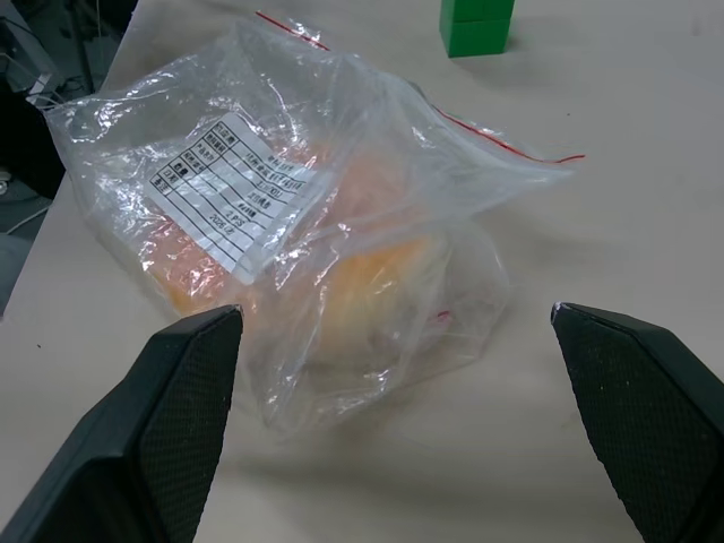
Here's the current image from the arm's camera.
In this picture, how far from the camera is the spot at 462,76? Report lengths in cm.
22.8cm

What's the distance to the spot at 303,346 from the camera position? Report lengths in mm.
118mm

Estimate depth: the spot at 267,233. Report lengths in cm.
11.4cm

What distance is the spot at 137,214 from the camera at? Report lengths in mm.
133mm

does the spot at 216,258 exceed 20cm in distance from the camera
no

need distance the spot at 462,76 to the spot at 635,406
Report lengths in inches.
7.8in

